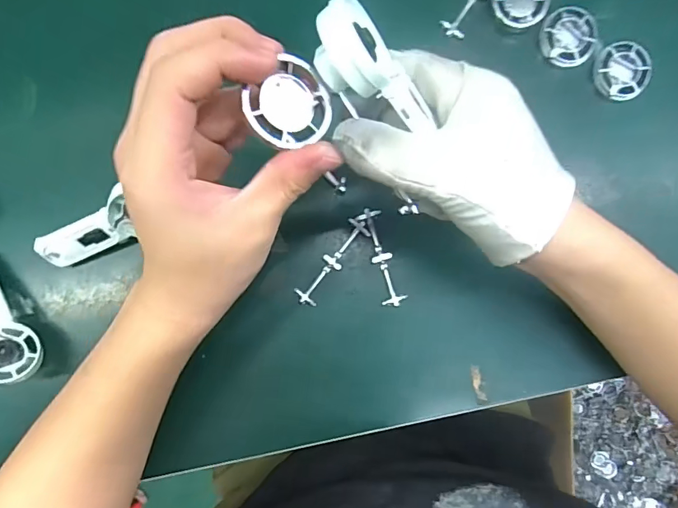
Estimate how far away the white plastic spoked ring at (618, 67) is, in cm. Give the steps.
Opposite edges: (623, 40), (623, 101)
True span ≈ 4.4 cm
Apparent span = 101 − 40 = 61 px
Focal length ≈ 450 px
Distance = focal length × true span / apparent span = 450 × 4.4 / 61 = 32.5 cm
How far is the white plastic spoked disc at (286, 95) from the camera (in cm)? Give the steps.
Opposite edges: (265, 79), (321, 139)
True span ≈ 3.6 cm
Apparent span = √((321 − 265)² + (139 − 79)²) = 82 px
Distance = focal length × true span / apparent span = 450 × 3.6 / 82 = 19.8 cm
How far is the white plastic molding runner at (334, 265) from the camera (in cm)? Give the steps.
Opposite edges: (366, 220), (299, 303)
True span ≈ 7.7 cm
Apparent span = √((366 − 299)² + (303 − 220)²) = 107 px
Distance = focal length × true span / apparent span = 450 × 7.7 / 107 = 32.4 cm
